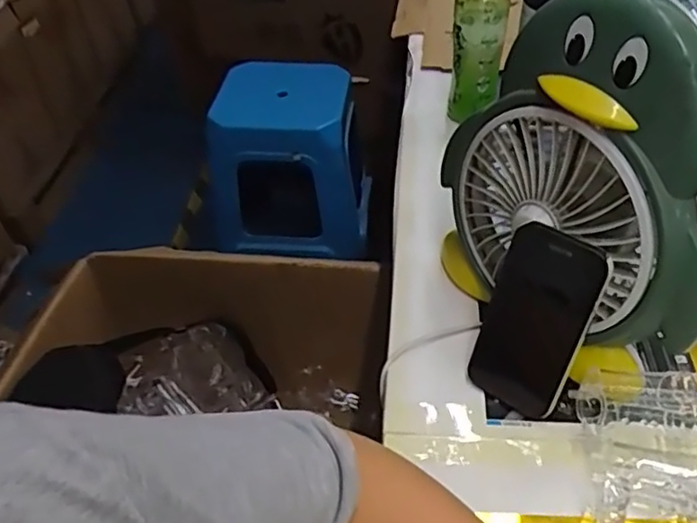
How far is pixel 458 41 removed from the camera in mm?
753

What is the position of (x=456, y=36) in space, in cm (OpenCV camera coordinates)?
(12.9, -26.9, 74.9)

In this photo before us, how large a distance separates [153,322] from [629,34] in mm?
711

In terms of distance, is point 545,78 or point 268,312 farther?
point 268,312

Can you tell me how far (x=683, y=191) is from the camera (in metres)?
0.407

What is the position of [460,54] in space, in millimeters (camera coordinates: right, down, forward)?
(137, -253, 765)

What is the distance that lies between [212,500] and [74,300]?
0.668 m

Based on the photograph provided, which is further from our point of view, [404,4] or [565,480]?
[404,4]

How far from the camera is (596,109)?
1.398ft

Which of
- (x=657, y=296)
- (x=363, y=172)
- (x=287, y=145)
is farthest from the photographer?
(x=363, y=172)

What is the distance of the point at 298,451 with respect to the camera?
1.212 ft

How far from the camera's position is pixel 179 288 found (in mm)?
880

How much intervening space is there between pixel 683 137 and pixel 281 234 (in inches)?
48.57

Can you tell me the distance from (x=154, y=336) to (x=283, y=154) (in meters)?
0.614

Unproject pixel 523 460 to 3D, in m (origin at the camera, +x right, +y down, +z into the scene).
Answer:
(0.136, 0.154, 0.483)

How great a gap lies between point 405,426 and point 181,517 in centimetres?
27.6

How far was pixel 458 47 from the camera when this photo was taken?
29.92 inches

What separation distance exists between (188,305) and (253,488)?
60.0cm

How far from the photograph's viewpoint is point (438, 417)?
1.692 feet

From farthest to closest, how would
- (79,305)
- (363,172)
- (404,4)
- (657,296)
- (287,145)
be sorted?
(363,172)
(287,145)
(404,4)
(79,305)
(657,296)

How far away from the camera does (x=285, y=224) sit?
1.544 metres

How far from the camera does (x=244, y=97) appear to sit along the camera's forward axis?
1484 millimetres

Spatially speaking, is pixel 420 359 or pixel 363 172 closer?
pixel 420 359
